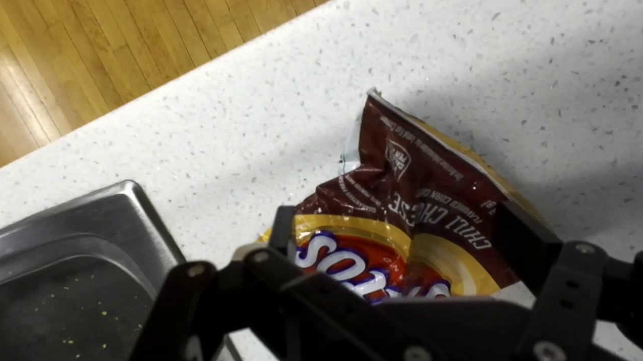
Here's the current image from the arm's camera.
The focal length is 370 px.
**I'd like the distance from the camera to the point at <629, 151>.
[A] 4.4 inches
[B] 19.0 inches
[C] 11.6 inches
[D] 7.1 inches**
D

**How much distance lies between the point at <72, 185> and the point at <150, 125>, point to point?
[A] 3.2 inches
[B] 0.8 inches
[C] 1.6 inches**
A

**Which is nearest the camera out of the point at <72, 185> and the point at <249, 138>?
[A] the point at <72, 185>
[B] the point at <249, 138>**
B

